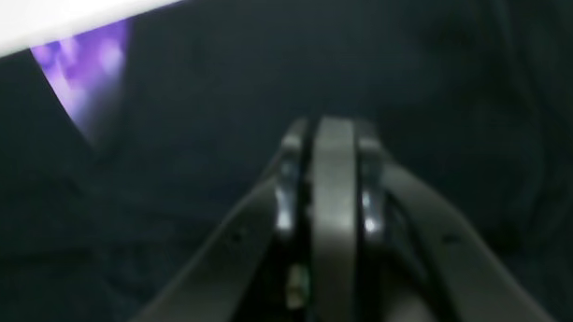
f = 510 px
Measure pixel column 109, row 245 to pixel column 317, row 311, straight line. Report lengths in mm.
about 182 millimetres

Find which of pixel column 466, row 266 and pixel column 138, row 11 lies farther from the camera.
pixel column 138, row 11

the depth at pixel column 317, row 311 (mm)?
about 95 millimetres

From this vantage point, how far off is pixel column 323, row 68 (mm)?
about 224 millimetres

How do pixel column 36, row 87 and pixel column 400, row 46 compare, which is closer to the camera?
pixel column 400, row 46

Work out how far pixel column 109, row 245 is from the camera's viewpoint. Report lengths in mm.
about 253 millimetres

